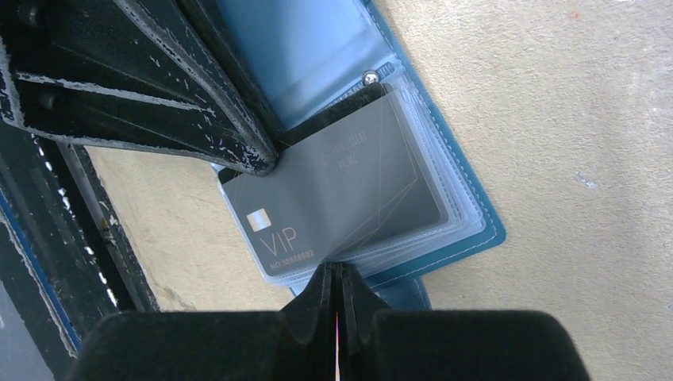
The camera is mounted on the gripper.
viewer distance to the point at <434, 191>: 128 mm.
extra camera distance the point at <95, 191> compared to the point at <626, 127>: 102 mm.
the point at <407, 170> distance from viewpoint: 128 mm.
distance from the point at <255, 175> to the point at <95, 191>: 137 mm.
the point at <604, 335> depth: 131 mm.
